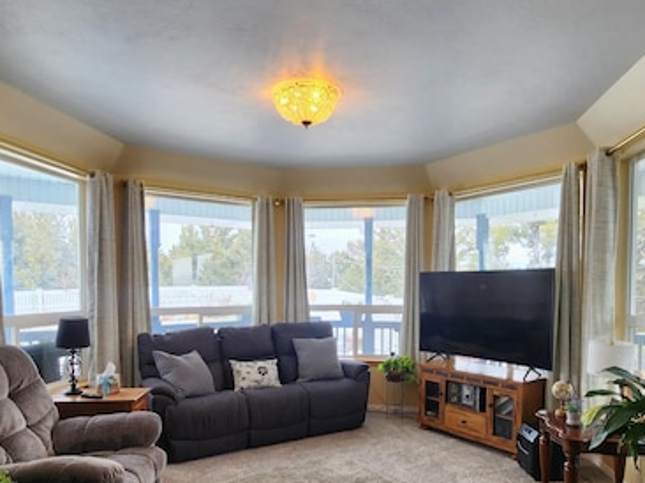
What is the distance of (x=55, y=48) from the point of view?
8.76ft

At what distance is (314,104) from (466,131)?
1687mm

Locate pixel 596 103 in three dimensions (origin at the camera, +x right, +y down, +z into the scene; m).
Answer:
(1.87, -0.91, 3.33)

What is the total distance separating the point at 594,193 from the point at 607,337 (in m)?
1.08

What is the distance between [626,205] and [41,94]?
4.17m

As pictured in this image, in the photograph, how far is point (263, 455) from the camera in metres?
3.68

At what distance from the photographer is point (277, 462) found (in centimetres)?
351

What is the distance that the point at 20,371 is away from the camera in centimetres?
262

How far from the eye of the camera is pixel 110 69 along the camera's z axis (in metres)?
2.92

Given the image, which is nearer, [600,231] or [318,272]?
[600,231]

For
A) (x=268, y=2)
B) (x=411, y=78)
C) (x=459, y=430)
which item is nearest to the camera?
(x=268, y=2)

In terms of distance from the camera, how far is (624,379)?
89.2 inches

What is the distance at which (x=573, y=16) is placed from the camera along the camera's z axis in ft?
7.59

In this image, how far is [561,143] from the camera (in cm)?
390

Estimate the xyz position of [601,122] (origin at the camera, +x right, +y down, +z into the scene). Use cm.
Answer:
(197, -81, 342)

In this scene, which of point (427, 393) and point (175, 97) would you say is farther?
point (427, 393)

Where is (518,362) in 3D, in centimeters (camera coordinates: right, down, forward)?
(165, 103, 382)

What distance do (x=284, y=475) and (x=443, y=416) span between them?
1703mm

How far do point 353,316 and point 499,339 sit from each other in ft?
5.88

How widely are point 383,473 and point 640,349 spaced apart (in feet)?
6.60

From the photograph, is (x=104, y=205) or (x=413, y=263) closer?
(x=104, y=205)

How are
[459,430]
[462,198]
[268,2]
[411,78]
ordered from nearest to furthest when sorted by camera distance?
[268,2]
[411,78]
[459,430]
[462,198]

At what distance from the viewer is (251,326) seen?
4726mm
